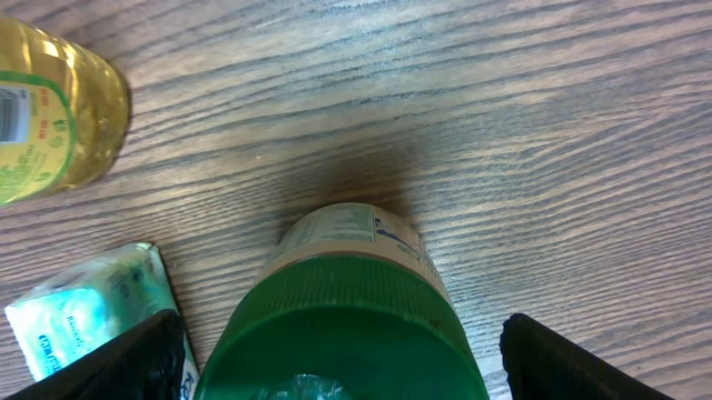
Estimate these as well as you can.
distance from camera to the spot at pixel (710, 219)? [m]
~0.150 metres

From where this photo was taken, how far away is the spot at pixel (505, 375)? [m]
~0.168 metres

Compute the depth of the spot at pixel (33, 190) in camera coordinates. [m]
~0.121 metres

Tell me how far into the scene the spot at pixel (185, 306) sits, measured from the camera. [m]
~0.163 metres

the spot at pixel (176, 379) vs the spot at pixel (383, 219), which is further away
the spot at pixel (383, 219)

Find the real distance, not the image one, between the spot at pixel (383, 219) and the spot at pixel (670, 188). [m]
~0.122 metres

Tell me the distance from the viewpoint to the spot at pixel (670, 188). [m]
~0.148 metres

